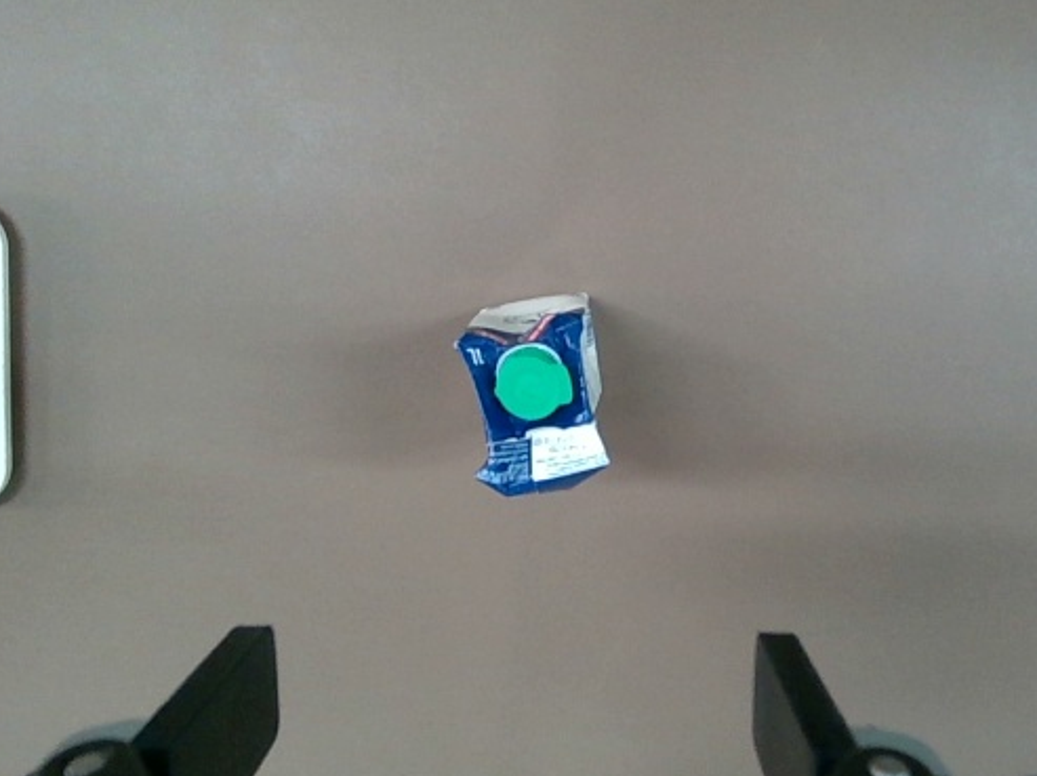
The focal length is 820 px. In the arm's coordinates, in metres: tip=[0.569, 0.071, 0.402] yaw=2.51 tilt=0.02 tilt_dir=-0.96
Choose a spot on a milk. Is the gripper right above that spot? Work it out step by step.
Milk: pixel (537, 396)
Going straight down, the gripper lands at: (556, 437)
Offset right in the picture ≈ -0.008 m
Offset up in the picture ≈ 0.019 m
Picture right, in the arm's axes = (cos(yaw), sin(yaw)) = (cos(2.51), sin(2.51)) = (-0.807, 0.590)
Picture up, in the arm's axes = (-sin(yaw), cos(yaw)) = (-0.590, -0.807)
Move = offset right × picture right + offset up × picture up = -0.008 × (-0.807, 0.590) + 0.019 × (-0.590, -0.807) = (-0.005, -0.020) m
Target = tip + move = (0.569, 0.071) + (-0.005, -0.020) = (0.564, 0.051) m
Distance to move = √((-0.005)² + (-0.020)²) = 0.021 m
Lined up (within 0.02 m)? 0.021 ≥ 0.02, so no
